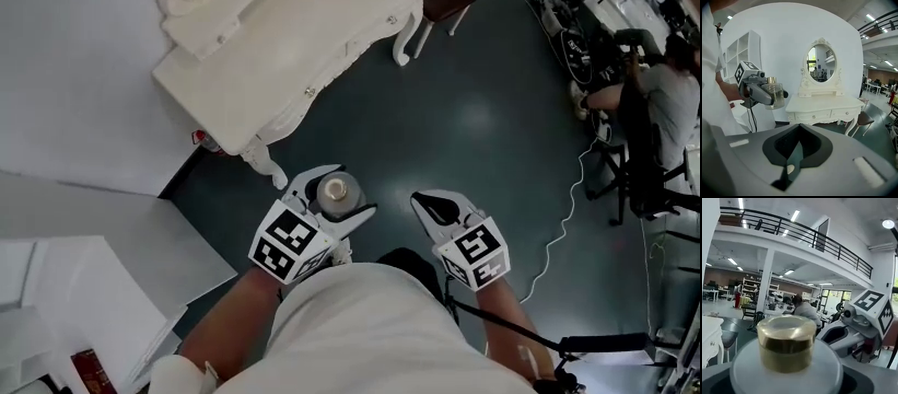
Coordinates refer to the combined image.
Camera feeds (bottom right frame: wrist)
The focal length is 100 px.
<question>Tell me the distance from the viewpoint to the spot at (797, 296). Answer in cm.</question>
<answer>229.2 centimeters</answer>
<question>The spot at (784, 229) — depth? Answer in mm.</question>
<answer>3370 millimeters</answer>
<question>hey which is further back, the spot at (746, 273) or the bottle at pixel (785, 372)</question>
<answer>The spot at (746, 273)</answer>
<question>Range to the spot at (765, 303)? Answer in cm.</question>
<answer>323.9 centimeters</answer>
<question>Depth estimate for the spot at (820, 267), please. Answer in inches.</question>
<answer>163.0 inches</answer>
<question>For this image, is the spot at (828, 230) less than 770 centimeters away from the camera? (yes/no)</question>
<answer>Yes</answer>
